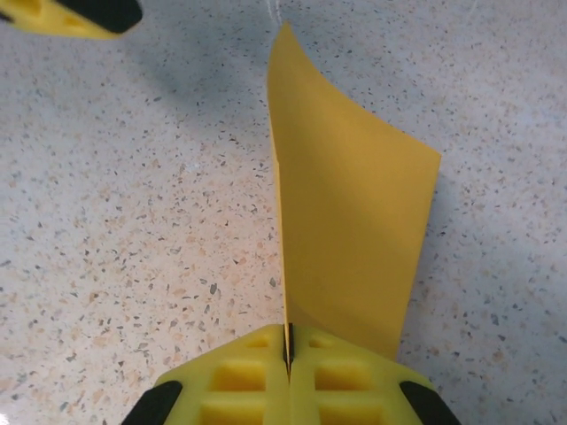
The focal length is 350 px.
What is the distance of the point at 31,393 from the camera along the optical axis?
0.130 metres

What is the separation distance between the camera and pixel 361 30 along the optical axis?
27.2 cm

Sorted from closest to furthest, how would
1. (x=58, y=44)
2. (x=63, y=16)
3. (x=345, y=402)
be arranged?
(x=345, y=402)
(x=63, y=16)
(x=58, y=44)

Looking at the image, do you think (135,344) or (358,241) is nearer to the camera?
(135,344)

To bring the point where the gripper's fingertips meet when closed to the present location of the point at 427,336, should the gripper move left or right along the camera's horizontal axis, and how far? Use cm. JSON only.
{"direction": "right", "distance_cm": 5.9}

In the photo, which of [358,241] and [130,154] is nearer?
[358,241]

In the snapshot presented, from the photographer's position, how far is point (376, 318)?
146mm

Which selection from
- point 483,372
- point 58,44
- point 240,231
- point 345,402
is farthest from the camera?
point 58,44

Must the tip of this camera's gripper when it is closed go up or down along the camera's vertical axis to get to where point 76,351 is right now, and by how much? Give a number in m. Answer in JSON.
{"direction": "down", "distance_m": 0.020}

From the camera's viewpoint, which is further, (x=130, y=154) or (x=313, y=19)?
(x=313, y=19)

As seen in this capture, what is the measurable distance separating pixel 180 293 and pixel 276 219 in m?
0.058

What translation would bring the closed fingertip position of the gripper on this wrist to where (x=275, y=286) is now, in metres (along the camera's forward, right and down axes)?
(0.063, -0.006, -0.003)

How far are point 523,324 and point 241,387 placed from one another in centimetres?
13.7

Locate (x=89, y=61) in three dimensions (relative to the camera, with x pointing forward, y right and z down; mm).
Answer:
(242, -138, -109)

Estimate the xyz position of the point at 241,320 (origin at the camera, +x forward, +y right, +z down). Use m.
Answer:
(0.147, -0.018, 0.044)

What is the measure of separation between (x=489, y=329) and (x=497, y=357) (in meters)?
0.011

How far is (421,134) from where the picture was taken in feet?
0.692

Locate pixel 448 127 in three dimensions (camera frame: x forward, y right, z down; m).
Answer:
(0.215, 0.102, -0.056)

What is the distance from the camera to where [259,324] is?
14.6cm

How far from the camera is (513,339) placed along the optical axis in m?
0.146

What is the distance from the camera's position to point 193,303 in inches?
5.92

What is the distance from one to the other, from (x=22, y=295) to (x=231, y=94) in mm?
159

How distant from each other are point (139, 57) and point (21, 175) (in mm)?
116

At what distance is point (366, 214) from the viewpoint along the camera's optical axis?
0.169m

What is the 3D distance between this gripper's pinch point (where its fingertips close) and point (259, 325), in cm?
5.6

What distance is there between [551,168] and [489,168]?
0.037 m

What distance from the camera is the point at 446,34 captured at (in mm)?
272
